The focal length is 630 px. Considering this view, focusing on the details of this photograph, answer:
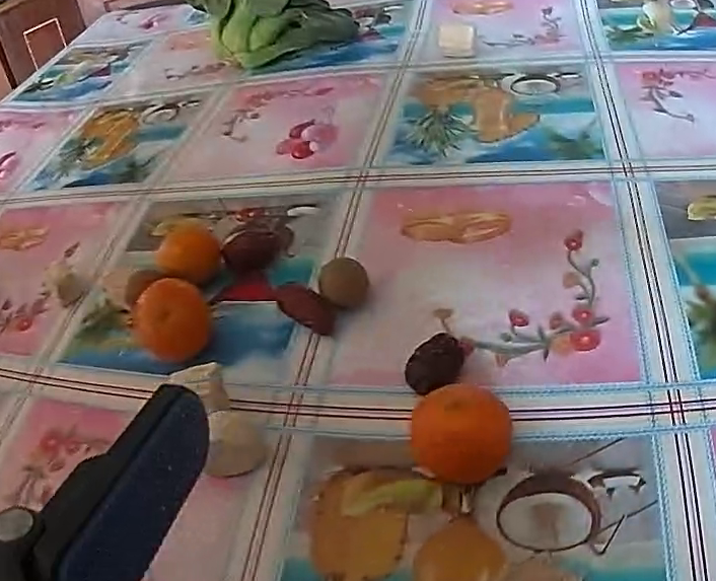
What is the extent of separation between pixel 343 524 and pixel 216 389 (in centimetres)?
7.0

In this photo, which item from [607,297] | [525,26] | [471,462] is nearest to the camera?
[471,462]

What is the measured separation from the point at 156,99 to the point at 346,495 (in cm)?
40.0

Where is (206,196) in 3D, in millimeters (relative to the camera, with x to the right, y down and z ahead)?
(-91, -54, 363)

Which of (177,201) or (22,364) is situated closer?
(22,364)

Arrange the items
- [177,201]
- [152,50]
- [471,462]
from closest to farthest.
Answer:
[471,462] → [177,201] → [152,50]

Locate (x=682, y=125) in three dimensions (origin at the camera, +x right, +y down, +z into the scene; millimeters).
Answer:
(189, -95, 322)

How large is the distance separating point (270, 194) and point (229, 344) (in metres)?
0.11

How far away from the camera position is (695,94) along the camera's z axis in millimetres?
344

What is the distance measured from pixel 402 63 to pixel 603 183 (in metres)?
0.21

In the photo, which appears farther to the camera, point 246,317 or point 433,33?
point 433,33

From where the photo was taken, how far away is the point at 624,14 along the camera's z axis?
17.43 inches

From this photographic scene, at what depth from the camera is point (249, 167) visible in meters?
0.38

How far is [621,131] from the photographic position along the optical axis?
329 millimetres

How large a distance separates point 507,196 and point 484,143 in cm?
5.4

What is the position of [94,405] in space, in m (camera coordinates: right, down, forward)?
(-0.120, 0.054, 0.263)

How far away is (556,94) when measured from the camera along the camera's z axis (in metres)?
0.37

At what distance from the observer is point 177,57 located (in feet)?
1.82

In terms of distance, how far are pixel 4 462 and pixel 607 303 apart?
27.7 cm

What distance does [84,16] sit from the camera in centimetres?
139.4

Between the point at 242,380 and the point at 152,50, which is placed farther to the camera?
the point at 152,50

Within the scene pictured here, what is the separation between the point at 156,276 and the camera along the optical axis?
0.29m

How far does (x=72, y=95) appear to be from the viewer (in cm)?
54.6
